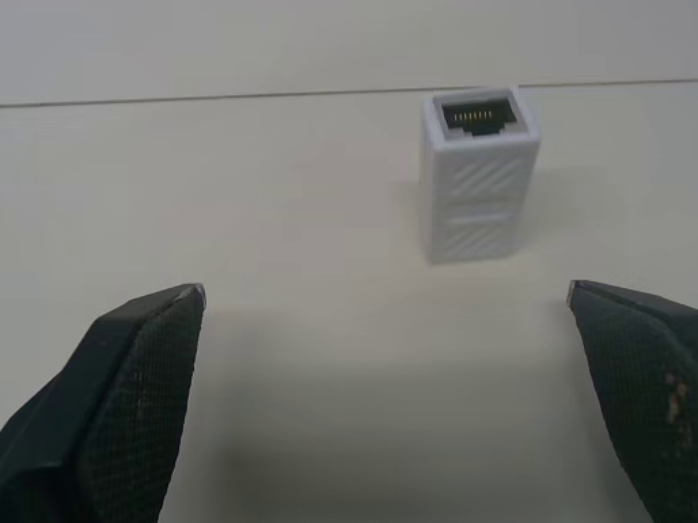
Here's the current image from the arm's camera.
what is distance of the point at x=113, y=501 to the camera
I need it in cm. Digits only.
6.2
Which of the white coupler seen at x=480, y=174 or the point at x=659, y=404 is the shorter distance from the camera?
point at x=659, y=404
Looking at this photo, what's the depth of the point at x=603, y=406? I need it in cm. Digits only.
8.6
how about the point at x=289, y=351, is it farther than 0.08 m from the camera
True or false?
true
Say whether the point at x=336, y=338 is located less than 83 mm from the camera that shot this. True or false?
false
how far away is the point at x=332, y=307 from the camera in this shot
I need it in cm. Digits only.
11.3
